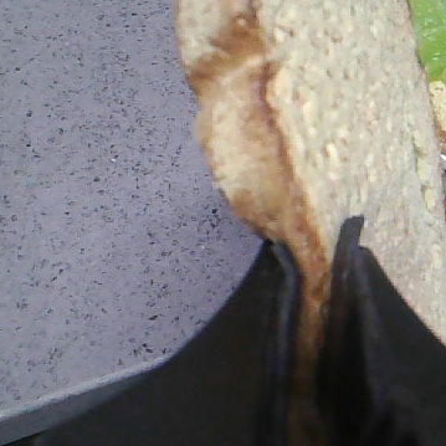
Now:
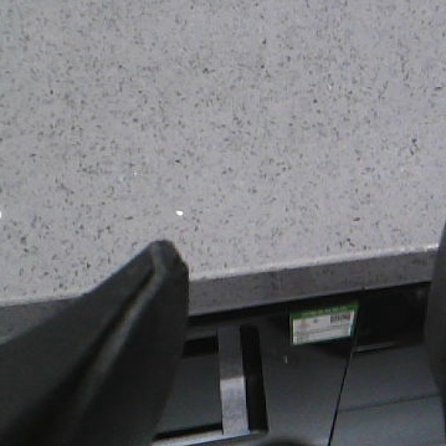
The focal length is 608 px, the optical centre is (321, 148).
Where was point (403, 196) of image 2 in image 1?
[205, 280]
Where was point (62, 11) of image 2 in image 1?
out of view
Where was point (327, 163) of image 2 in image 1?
[115, 254]
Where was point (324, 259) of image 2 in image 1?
[117, 374]
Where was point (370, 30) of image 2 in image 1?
[157, 87]
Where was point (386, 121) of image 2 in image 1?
[182, 192]
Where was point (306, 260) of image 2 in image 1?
[94, 381]
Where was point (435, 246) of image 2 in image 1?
hidden
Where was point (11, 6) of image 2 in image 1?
out of view
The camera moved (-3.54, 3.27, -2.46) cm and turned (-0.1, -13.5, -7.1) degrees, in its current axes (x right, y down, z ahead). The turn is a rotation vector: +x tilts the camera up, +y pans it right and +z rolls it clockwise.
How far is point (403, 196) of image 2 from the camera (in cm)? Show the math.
In image 1: (205, 280)
Lens distortion: small
Without the rotation = (205, 280) rotated by (0.1, 13.5, 7.1) degrees = (334, 270)
Shift in y = 270 - 196 = 74 px
Pixels from centre = 270 - 148 = 122 px
Depth = (focal length * move down - pixels from centre * move ahead) / shift = (608 * 3.27 - 122 * (-2.46)) / 74 = (1988.16 - (-300.12)) / 74 = 2288.28 / 74 = 30.9 cm
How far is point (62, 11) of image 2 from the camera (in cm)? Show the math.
In image 1: out of view, so can't triangulate
Estimated depth ~ 38.2 cm
